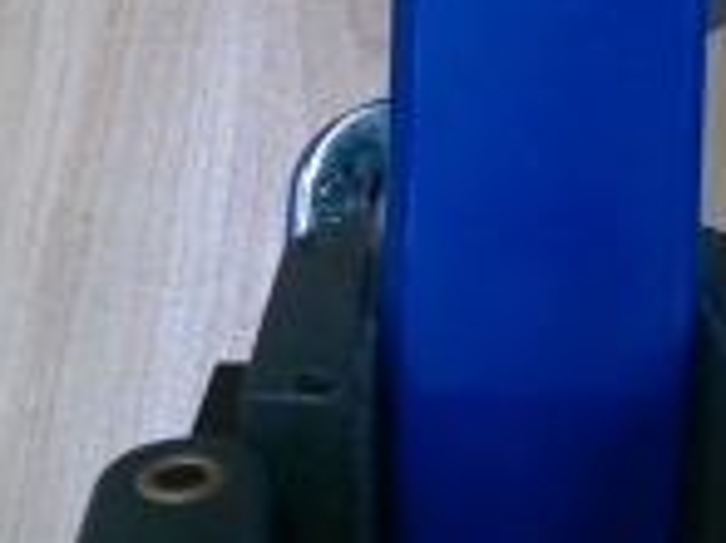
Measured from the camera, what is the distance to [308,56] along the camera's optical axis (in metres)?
0.168

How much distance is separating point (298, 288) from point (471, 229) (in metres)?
0.017

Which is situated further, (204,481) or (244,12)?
(244,12)

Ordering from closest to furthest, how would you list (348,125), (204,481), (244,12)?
(204,481)
(348,125)
(244,12)

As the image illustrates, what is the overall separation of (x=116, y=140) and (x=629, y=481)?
0.371ft

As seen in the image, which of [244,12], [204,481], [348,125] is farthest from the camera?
[244,12]

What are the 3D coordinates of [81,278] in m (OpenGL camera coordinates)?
(-0.041, -0.001, -0.158)

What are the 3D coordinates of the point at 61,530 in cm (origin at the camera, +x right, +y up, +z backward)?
(-4.1, -3.5, -14.7)

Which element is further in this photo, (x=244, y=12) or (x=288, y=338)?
(x=244, y=12)

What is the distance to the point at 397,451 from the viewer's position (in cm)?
7.3

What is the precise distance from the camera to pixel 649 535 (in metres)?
0.073

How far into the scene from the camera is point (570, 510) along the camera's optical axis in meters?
0.072

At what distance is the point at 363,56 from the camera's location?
16.8 centimetres

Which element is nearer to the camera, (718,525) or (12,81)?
(718,525)

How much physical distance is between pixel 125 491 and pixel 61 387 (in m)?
0.092

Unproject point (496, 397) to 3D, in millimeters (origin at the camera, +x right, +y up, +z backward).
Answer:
(9, -8, -71)

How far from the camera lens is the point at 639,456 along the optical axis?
0.072 metres

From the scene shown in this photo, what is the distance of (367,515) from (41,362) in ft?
0.312

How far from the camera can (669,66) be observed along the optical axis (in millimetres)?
70

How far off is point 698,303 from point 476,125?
0.80 inches

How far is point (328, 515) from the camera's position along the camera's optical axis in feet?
0.218

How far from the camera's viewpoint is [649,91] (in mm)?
70

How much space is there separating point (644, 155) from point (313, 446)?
0.094 ft
